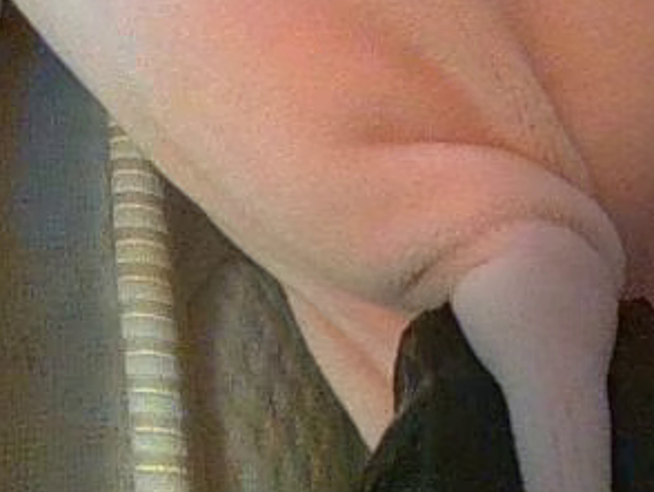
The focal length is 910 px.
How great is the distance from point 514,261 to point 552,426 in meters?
0.01

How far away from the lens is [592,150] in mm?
85

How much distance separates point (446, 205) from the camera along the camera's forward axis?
0.08m

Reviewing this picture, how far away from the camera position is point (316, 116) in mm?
81

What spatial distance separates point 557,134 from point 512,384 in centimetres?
2.4

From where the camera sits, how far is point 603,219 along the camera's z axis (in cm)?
7.7

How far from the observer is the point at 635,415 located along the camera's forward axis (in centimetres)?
6.5

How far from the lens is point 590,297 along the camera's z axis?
2.82 inches

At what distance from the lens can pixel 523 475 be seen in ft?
0.21

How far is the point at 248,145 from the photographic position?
3.33 inches

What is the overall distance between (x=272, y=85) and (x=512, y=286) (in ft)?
0.09

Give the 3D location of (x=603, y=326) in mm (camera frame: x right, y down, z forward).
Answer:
(22, 6, 71)

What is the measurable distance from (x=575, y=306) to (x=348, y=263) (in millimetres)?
21

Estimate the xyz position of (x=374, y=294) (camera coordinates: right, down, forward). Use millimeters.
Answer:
(5, 4, 83)

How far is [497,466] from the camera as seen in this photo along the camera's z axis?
0.06 metres

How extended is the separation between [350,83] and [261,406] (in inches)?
5.60

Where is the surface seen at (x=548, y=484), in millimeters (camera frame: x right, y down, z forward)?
(16, 17, 63)
